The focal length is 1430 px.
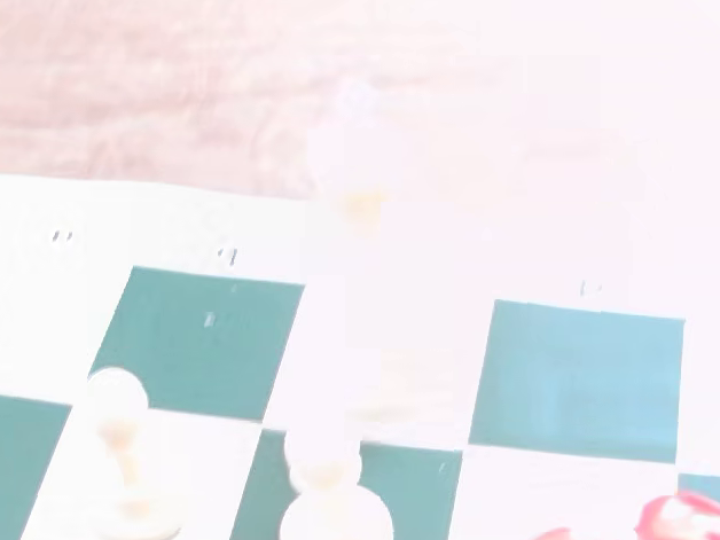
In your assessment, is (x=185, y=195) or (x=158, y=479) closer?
(x=158, y=479)

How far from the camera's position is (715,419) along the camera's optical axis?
250 millimetres

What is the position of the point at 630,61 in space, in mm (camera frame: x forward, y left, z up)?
(332, -64, 50)

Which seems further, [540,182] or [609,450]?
[540,182]

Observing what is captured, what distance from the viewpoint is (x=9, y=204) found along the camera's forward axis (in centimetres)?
30.9

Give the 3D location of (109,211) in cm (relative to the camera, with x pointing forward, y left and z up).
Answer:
(30.4, 5.5, 1.3)

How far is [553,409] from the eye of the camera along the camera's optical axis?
10.05 inches

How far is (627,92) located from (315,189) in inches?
3.05

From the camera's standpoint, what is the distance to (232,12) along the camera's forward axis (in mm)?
358

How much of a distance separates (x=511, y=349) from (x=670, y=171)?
0.06m

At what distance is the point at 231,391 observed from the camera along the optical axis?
26.5 cm

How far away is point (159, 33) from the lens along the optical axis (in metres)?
0.35

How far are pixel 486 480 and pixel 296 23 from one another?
15.2 centimetres

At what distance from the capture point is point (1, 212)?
306 mm

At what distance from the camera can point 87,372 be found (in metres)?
0.27

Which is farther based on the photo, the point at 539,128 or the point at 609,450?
the point at 539,128

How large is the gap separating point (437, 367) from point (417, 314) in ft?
0.05

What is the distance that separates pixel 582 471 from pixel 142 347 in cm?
8.9

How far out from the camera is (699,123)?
1.029ft

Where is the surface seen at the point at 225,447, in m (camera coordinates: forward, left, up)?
(0.254, 0.025, -0.032)

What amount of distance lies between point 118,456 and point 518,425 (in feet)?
0.24
